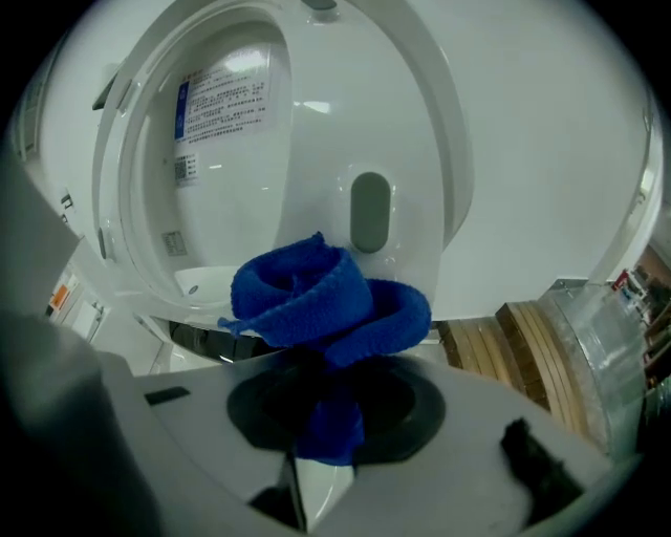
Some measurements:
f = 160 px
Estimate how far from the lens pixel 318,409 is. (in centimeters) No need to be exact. I'd say 7 cm.
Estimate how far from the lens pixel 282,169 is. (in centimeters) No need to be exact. I'd say 14 cm.
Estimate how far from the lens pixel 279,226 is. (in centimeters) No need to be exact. I'd say 17 cm.
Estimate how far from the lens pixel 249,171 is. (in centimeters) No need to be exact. I'd say 14 cm.
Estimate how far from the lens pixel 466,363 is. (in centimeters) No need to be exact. I'd say 48 cm.
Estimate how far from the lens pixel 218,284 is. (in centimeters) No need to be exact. I'd say 22 cm.
